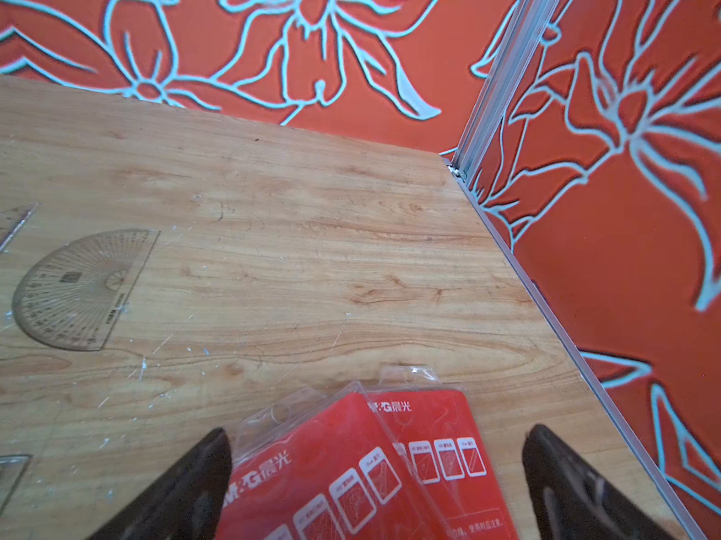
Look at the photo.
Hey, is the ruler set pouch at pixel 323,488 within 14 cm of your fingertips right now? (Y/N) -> Y
